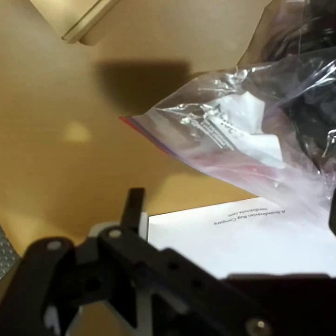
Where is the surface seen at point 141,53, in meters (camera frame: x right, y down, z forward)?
(-0.026, -0.112, 0.337)

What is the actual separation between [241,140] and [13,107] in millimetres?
260

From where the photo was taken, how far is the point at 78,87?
0.361 metres

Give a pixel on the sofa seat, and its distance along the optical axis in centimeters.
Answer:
[34,140], 39.6 centimeters

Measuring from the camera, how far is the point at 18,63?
35.9 cm

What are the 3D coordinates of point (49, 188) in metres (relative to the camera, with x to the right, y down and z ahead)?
(-0.145, 0.025, 0.425)

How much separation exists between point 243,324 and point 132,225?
2.51 inches

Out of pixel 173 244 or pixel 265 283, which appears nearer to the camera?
pixel 265 283

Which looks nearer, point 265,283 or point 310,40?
point 265,283

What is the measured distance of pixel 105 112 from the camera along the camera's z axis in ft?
1.206

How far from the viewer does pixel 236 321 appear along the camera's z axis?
0.070m

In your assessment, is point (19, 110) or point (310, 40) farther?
point (19, 110)

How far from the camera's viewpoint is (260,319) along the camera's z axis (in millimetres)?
70

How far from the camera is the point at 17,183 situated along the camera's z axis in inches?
16.84

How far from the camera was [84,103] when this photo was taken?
36.7 cm

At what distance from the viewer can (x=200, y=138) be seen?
0.267m

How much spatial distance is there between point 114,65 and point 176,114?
0.121 meters

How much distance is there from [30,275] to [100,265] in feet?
0.077
